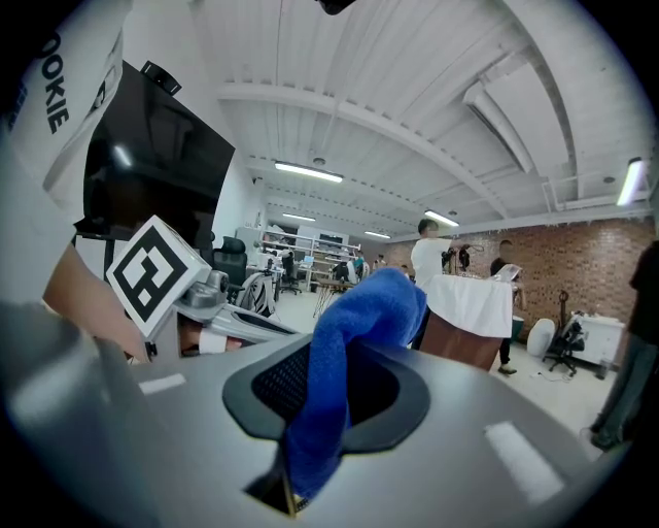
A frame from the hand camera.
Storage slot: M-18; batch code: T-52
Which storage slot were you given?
Slot M-18
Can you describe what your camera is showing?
A wide fisheye view of a busy indoor workspace, with a blue cloth up close, a large dark screen on the left, and people around a covered table near a brick wall.
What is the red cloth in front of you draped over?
The cloth in front of you is blue, not red, and it hangs over a dark mesh-like holder.
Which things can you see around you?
Blue cloth, large dark screen, black-and-white marker, office chairs, people, covered table, brick wall, ceiling lights
Distance of the cloth at (328, 360) from the lens? (in m) Digits only.
0.08
